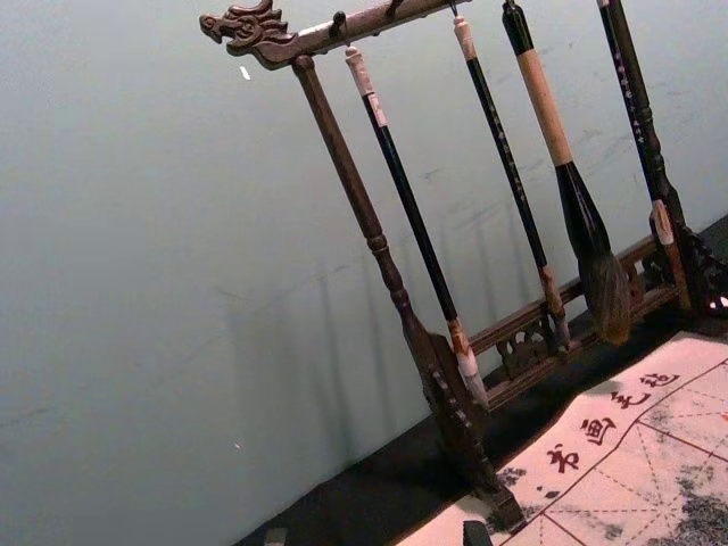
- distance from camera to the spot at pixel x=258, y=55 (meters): 0.222
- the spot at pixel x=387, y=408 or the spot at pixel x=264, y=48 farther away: spot at pixel x=387, y=408
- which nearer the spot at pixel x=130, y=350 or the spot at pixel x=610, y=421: spot at pixel x=610, y=421
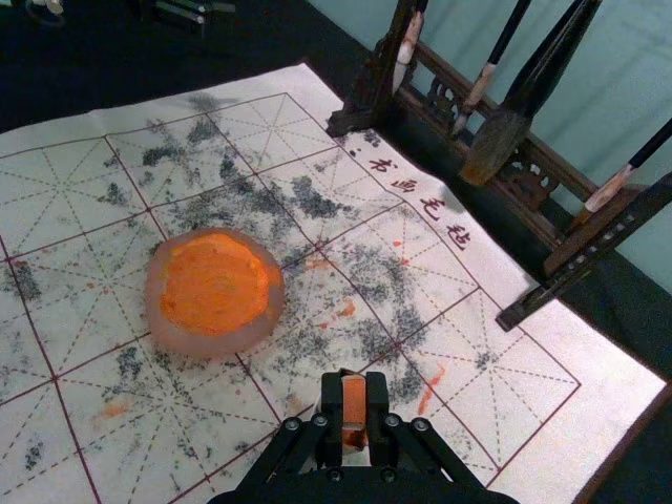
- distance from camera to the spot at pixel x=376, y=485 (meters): 0.096
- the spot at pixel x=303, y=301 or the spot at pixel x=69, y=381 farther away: spot at pixel x=303, y=301
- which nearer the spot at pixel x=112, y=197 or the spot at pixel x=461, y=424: spot at pixel x=461, y=424
